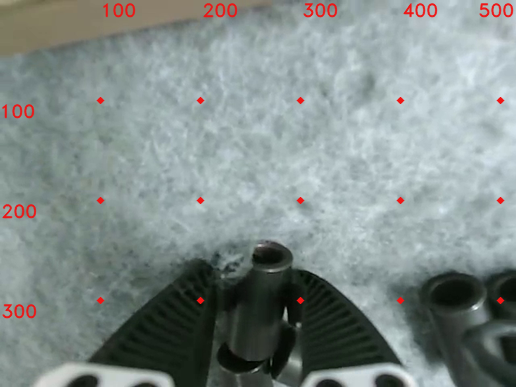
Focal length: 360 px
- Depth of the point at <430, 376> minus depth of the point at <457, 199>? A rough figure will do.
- Something like 2 cm.
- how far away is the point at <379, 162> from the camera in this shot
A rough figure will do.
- It's about 9 cm away.
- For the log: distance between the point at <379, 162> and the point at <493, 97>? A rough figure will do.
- Around 3 cm.
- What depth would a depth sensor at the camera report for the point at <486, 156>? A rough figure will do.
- Around 9 cm.
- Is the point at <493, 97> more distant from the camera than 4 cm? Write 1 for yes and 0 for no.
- 1
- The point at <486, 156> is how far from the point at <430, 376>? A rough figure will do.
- I'd say 7 cm.
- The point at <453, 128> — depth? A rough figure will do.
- That's 9 cm.
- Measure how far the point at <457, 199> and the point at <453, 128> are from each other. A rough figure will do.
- About 2 cm, straight-line.
